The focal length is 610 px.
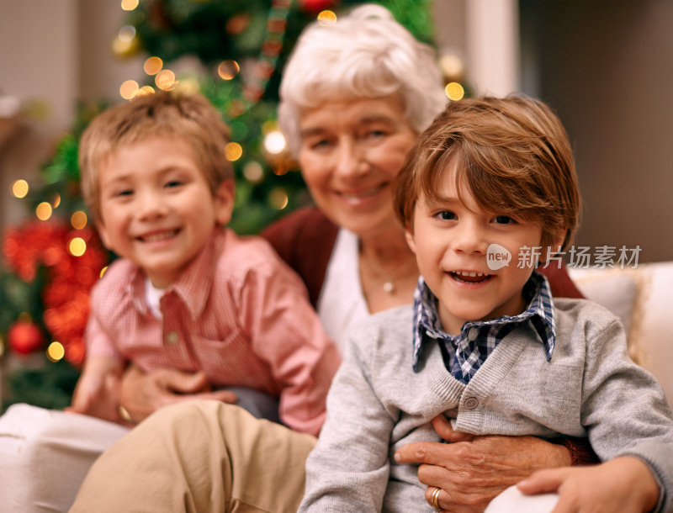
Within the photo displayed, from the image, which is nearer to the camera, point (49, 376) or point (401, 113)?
point (401, 113)

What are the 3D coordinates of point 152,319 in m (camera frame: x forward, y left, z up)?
(1.46, 0.44, -0.15)

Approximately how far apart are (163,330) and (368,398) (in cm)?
59

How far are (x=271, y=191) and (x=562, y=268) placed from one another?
1.35 metres

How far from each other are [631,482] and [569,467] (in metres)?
0.08

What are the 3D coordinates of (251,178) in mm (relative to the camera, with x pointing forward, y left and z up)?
(2316, 323, 294)

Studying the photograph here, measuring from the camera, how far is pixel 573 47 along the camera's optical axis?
2947 millimetres

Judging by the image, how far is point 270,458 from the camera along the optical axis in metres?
1.10

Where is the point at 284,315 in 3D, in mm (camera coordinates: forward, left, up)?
(1367, 115, -132)

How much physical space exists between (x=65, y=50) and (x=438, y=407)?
110 inches

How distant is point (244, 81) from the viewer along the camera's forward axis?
2.55 metres

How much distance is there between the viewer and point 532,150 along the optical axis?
3.09 feet

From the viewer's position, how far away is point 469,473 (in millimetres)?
958

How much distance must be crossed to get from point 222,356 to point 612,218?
206cm

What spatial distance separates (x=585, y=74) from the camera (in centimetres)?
289

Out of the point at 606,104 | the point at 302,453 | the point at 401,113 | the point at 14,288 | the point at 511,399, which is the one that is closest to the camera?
the point at 511,399

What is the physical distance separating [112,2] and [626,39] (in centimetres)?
255

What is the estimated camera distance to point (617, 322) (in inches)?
39.6

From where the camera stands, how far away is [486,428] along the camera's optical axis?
0.96 m

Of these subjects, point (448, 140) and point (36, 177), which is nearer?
point (448, 140)

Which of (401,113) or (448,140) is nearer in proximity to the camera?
(448,140)

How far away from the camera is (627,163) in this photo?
276 cm

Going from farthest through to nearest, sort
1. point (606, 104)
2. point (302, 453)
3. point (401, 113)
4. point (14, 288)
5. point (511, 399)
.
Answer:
1. point (606, 104)
2. point (14, 288)
3. point (401, 113)
4. point (302, 453)
5. point (511, 399)
